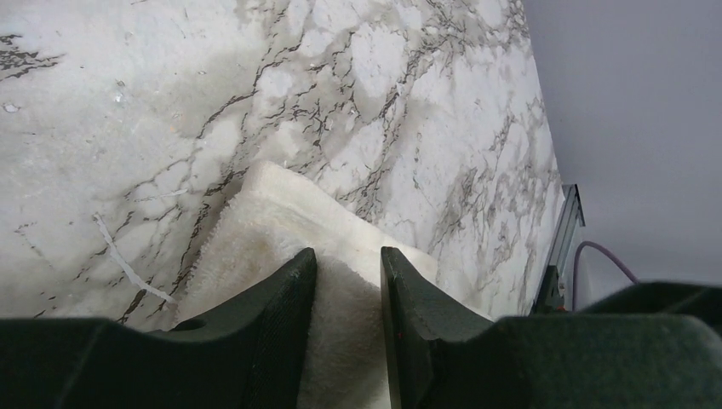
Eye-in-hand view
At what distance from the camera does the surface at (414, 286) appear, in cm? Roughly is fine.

10 cm

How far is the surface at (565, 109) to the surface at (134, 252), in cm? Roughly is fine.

62 cm

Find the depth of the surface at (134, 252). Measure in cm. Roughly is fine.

12 cm

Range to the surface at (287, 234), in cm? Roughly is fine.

14 cm

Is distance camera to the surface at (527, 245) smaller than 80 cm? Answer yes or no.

yes

